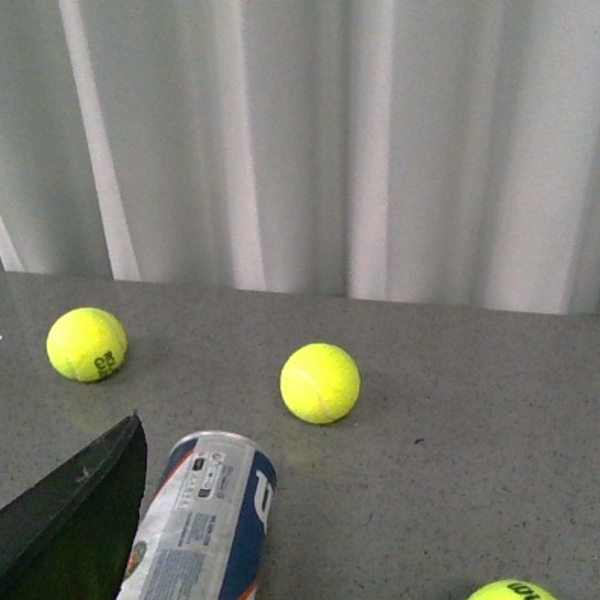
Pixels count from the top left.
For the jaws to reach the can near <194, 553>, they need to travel 89 mm left, 220 mm down and 144 mm forward.
